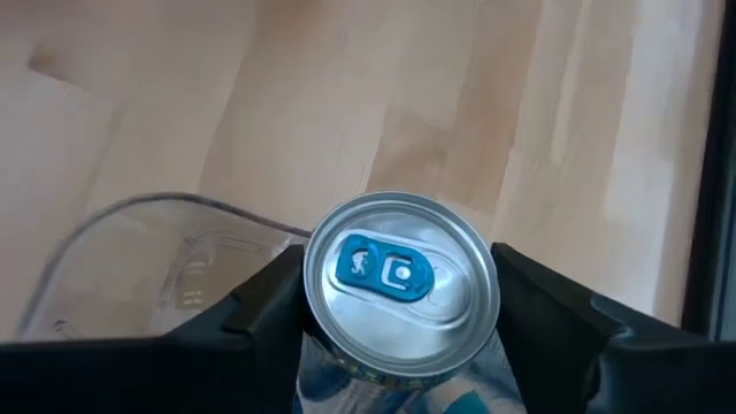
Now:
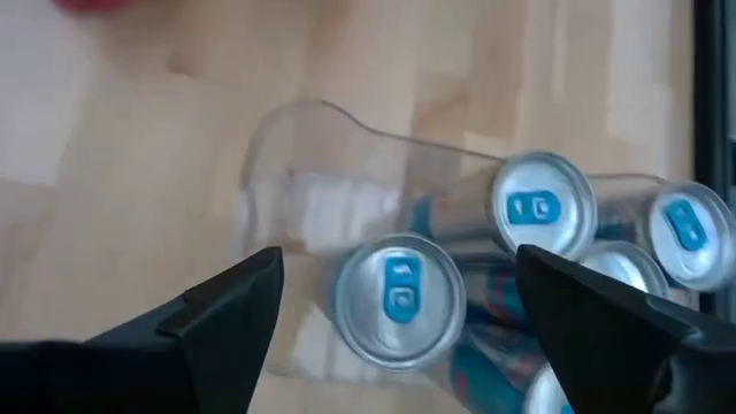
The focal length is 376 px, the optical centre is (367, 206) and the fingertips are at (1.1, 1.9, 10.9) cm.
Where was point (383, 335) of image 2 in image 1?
out of view
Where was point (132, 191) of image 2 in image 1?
out of view
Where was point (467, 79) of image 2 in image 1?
[448, 129]
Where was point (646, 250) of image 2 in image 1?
out of view
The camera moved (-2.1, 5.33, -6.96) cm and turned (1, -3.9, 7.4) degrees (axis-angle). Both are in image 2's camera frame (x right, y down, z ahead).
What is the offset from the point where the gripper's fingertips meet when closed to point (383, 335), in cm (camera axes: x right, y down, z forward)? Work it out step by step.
Same point in image 1: out of view, so can't triangulate
Depth by eye ≈ 14.1 cm
Right of the camera = (x − centre x) × depth / focal length = (383 − 367) × 14.1 / 376 = 0.6 cm
Down from the camera = (y − centre y) × depth / focal length = (335 − 206) × 14.1 / 376 = 4.8 cm
From the fingertips = (right, down, depth) − fingertips = (0.6, 4.8, 14.1) − (1.1, 1.9, 10.9) = (-0.5, 2.9, 3.2) cm
Between the fingers? no
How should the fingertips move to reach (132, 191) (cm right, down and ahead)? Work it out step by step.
Same point in image 1: out of view, so can't triangulate
Depth by eye ≈ 25.8 cm
Right of the camera ≈ -16.3 cm
Down from the camera ≈ -1.1 cm
From the fingertips = (right, down, depth) − fingertips = (-16.3, -1.1, 25.8) − (1.1, 1.9, 10.9) = (-17.4, -3.0, 14.9) cm
Between the fingers? no
